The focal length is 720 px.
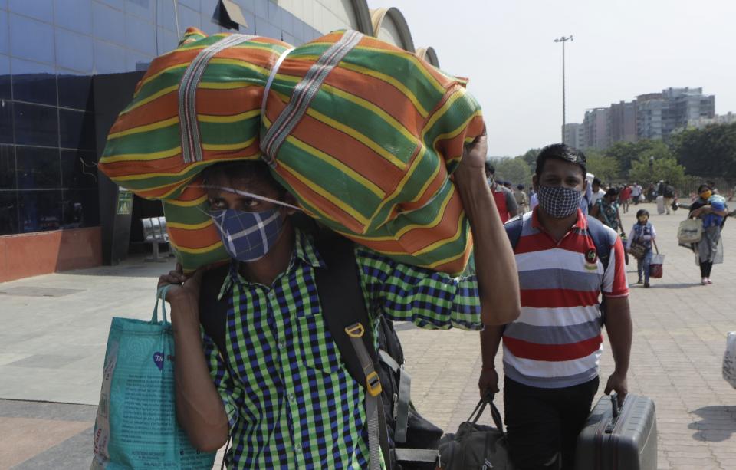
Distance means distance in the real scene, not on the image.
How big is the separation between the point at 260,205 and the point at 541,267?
167 centimetres

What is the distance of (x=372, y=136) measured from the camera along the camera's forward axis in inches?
59.0

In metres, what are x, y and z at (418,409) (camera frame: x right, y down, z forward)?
(0.38, 1.33, 5.49)

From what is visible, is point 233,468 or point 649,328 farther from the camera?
point 649,328

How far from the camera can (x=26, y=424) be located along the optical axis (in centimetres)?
528

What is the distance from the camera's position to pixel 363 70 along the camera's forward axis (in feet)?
5.03

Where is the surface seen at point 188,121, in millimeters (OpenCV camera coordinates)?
(-391, -248, 1565)

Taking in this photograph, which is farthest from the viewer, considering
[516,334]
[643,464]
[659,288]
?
[659,288]

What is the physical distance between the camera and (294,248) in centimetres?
184

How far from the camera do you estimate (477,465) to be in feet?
9.06

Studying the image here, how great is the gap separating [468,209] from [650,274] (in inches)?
441

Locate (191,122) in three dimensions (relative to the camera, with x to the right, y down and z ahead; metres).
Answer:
(-0.39, -0.25, 1.56)

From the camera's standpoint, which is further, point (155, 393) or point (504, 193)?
point (504, 193)

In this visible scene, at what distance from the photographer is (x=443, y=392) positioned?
235 inches

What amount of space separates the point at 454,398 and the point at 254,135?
454 centimetres

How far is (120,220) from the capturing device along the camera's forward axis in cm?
1545

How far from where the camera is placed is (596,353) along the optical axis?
3049 mm

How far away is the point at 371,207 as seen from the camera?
155 cm

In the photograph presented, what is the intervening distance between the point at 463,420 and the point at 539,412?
230 centimetres

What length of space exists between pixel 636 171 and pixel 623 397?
75.2 metres

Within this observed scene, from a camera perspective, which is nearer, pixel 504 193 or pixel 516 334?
pixel 516 334

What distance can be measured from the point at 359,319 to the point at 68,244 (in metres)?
14.0

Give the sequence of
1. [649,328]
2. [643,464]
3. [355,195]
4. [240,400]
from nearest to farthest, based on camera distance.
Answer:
[355,195] → [240,400] → [643,464] → [649,328]
